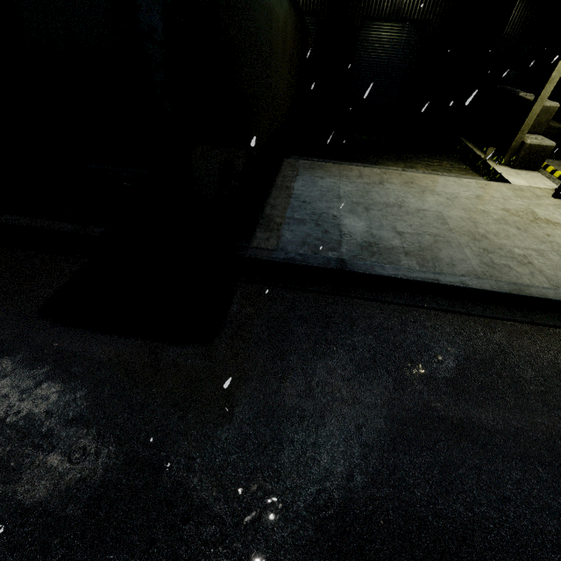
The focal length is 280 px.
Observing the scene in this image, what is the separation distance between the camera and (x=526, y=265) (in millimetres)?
5441

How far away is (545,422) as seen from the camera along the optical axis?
11.3 ft

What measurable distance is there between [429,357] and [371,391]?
113cm

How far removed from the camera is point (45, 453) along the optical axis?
9.51 feet

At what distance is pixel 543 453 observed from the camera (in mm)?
3186

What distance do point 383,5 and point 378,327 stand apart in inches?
609

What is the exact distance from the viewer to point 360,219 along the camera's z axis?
638cm

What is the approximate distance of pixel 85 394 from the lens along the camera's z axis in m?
3.37

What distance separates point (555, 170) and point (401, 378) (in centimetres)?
1120

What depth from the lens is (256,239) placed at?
553cm

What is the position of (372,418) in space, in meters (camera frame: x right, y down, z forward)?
(1.10, 1.65, 3.36)

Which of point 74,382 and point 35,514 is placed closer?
point 35,514

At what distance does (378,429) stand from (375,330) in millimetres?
1479

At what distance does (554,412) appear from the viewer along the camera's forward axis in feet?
11.7

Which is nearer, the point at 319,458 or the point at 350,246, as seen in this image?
the point at 319,458

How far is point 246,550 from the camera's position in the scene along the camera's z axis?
246 centimetres

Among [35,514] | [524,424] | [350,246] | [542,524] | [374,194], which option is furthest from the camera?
[374,194]

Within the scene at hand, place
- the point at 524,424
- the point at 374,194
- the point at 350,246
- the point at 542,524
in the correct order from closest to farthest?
the point at 542,524 → the point at 524,424 → the point at 350,246 → the point at 374,194

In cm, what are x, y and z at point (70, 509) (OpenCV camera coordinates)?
(-194, 211, 259)

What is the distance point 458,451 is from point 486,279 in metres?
3.17

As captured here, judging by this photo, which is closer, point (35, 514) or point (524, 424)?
point (35, 514)

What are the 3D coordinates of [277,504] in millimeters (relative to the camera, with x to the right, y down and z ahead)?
(-30, 2158, 2703)

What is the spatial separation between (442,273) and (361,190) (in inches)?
137
